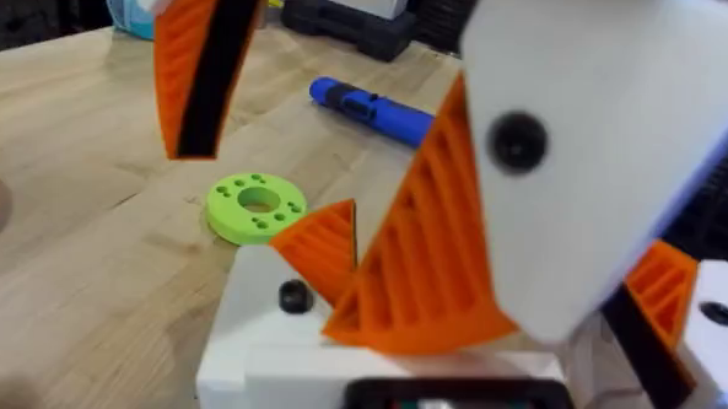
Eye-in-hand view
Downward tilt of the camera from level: 36 degrees
